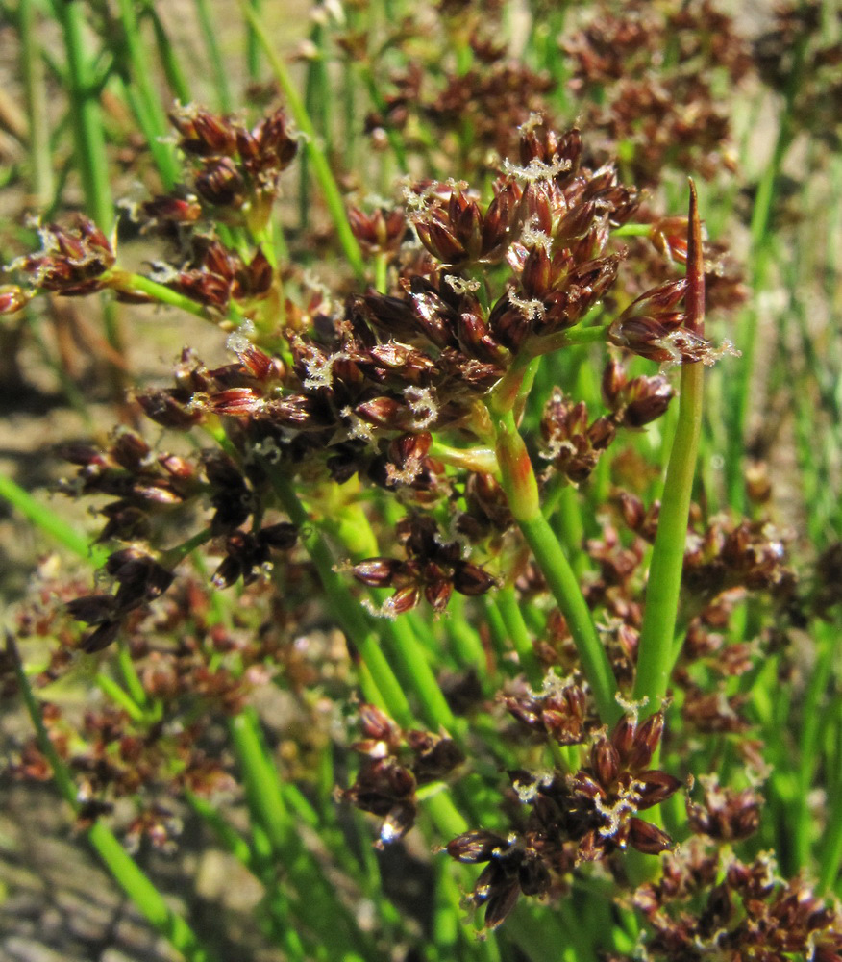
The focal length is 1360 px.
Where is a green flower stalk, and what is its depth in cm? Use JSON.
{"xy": [673, 500], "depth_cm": 6.9}
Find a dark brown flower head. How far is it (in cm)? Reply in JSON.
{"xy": [424, 570], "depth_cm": 8.0}
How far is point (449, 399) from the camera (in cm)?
6.9
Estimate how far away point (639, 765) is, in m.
0.08
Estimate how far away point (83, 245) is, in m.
0.08
